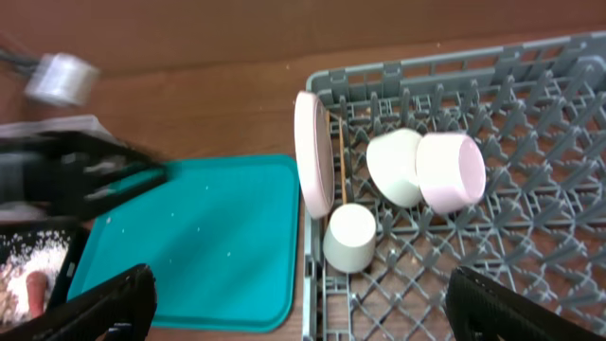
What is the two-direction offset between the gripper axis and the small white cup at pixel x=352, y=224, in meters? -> 0.063 m right, then 0.148 m down
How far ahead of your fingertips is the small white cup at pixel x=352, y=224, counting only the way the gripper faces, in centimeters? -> 24.6 cm
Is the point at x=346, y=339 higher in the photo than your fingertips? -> no
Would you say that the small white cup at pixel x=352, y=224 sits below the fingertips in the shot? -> no
